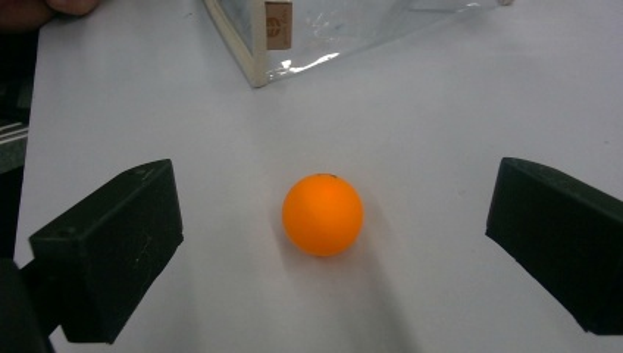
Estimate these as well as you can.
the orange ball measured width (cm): 4
